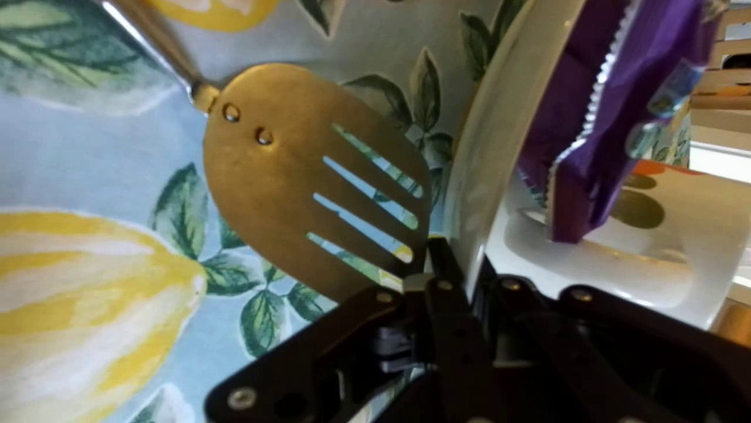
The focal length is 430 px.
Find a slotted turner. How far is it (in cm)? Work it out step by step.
Position in the image: (275, 188)
Opposite edges: (213, 197), (305, 69)
Apparent size = √((305 - 213)² + (197 - 69)²) = 158 px
True size ≈ 4.9 cm
Distance from the camera = focal length × true size / apparent size = 430 × 4.9 / 158 = 13.3 cm
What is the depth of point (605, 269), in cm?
16.8
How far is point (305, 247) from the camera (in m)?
0.152
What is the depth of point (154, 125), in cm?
11.2
